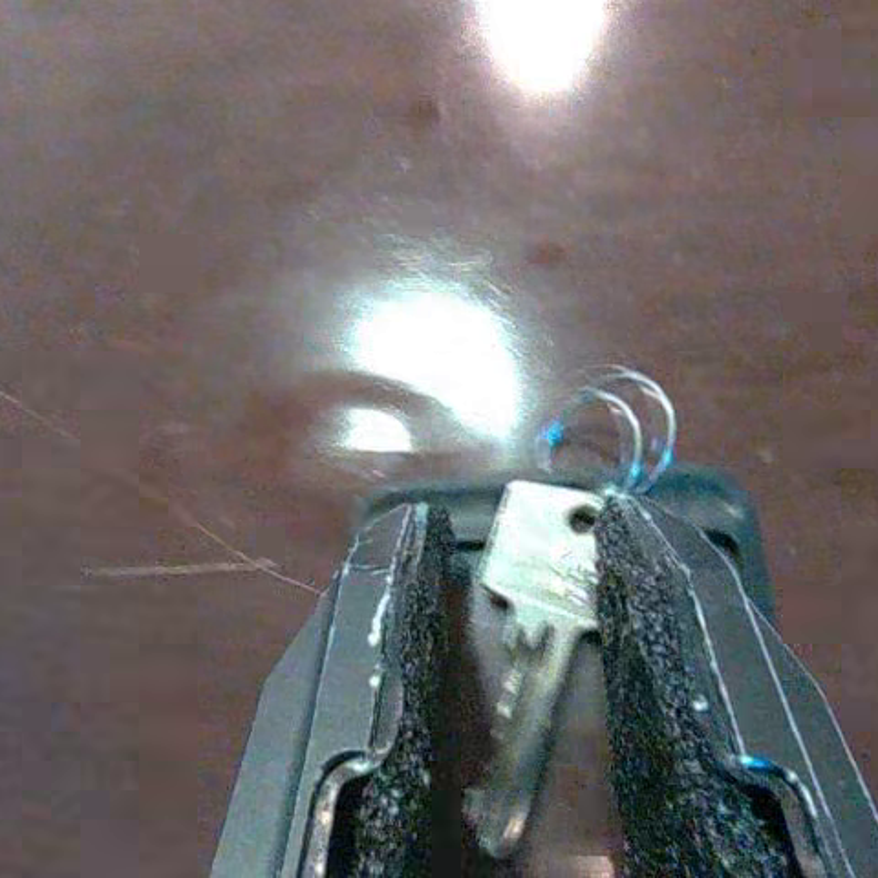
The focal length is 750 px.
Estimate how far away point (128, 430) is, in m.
0.138
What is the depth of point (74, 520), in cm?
13.1
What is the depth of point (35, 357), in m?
0.150
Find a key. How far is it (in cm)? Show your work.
Pixel: (538, 556)
Edges: (525, 825), (542, 485)
Apparent span = sqrt((542 - 525)**2 + (825 - 485)**2) = 340 px
True span ~ 4.8 cm
Depth = focal length * true span / apparent span = 750 * 4.8 / 340 = 10.6 cm
